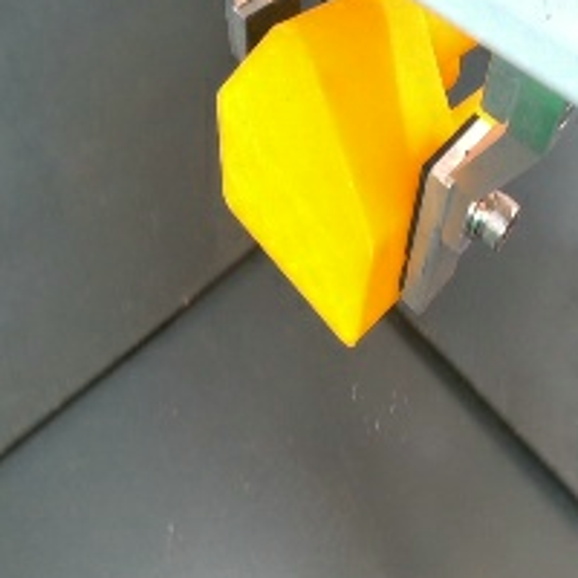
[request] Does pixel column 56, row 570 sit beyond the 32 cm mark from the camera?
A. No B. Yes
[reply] A
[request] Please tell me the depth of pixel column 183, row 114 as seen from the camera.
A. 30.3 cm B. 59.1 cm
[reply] A
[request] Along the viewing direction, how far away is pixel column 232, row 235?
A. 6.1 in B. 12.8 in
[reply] B
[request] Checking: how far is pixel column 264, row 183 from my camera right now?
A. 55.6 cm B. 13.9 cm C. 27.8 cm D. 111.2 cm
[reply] B
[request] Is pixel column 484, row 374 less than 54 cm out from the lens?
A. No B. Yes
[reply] B
